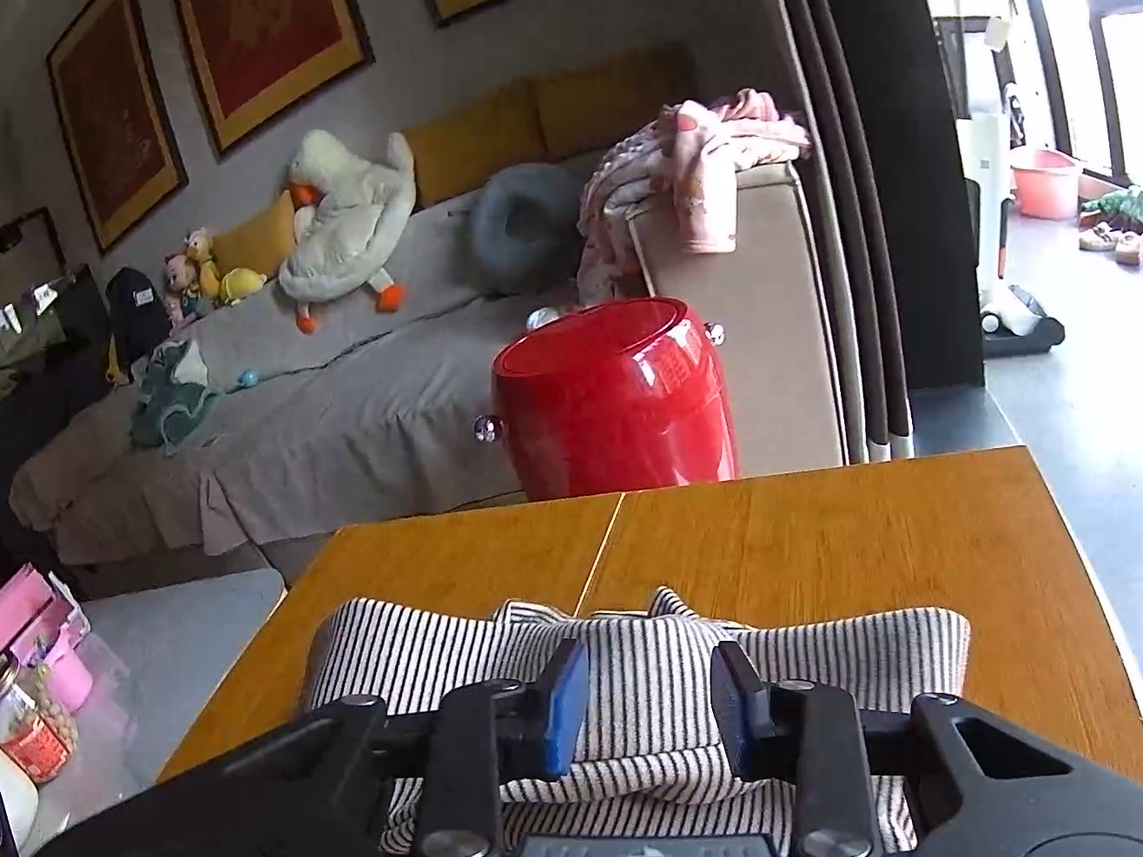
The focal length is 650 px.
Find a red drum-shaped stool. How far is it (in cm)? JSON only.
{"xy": [611, 398], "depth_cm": 64.1}
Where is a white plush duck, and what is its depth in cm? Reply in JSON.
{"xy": [355, 207], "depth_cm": 155.1}
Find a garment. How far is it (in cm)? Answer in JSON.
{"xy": [688, 155], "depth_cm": 76.9}
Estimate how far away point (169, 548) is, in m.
1.411
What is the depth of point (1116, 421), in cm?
120.4
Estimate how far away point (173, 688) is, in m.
0.613
